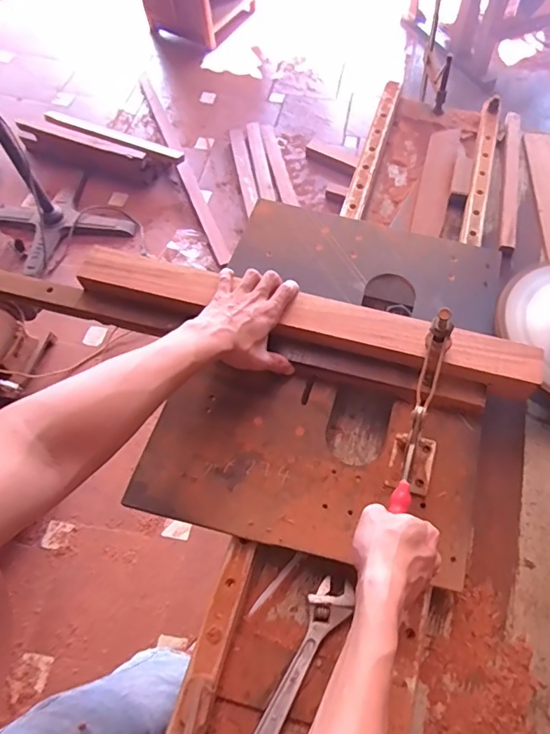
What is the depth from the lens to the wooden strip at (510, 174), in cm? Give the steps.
Edge pixels: (513, 113), (506, 251)
Real size parallel to the image plane: about 25.8 cm
Apparent size = sqrt((513 - 506)^2 + (251 - 113)^2) = 138 px
Focal length: about 500 px
Distance from the camera = focal length * real size / apparent size = 500 * 25.8 / 138 = 93.5 cm
